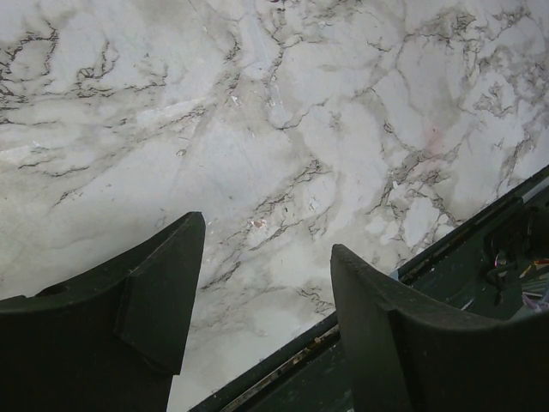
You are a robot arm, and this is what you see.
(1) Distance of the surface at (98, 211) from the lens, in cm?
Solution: roughly 17.9 cm
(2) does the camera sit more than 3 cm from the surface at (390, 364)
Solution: yes
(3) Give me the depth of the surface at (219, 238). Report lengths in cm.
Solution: roughly 21.5 cm
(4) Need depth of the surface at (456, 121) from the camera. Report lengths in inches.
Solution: roughly 13.9 in
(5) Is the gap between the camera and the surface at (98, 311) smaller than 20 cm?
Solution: yes
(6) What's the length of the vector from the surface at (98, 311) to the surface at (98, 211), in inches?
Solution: roughly 4.8 in
